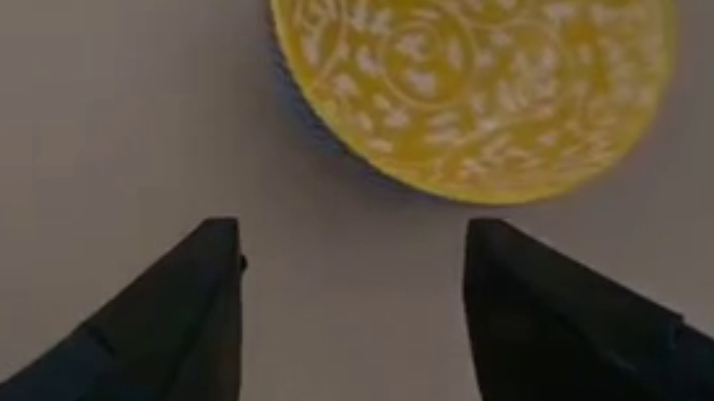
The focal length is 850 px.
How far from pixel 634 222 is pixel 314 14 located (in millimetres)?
138

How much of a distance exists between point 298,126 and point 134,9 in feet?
0.220

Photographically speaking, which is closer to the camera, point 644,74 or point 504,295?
point 504,295

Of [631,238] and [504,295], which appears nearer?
[504,295]

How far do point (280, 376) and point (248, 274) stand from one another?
0.108 feet

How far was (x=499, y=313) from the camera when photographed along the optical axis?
95mm

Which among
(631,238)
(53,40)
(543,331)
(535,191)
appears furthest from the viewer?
(631,238)

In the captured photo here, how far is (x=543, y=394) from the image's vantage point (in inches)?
3.36

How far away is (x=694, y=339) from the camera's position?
7.7 centimetres

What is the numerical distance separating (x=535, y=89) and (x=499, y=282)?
19.6 centimetres

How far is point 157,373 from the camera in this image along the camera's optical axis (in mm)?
66

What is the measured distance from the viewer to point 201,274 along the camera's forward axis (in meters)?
0.085

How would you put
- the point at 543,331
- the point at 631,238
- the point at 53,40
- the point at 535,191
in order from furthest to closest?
the point at 631,238 > the point at 53,40 > the point at 535,191 > the point at 543,331

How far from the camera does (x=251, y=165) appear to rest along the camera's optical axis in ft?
0.903

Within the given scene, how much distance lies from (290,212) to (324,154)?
0.023m

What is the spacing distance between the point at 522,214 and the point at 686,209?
0.066 m

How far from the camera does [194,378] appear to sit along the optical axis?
7.2cm

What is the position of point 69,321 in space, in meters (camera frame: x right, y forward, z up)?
(-0.087, 0.253, -0.036)

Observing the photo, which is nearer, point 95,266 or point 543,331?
point 543,331

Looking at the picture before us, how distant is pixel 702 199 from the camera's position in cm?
32.2

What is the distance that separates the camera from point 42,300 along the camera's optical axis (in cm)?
25.1

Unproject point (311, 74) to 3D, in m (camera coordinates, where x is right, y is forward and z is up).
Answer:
(-0.015, 0.266, 0.040)

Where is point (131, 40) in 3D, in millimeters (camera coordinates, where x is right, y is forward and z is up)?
(-74, 269, 53)
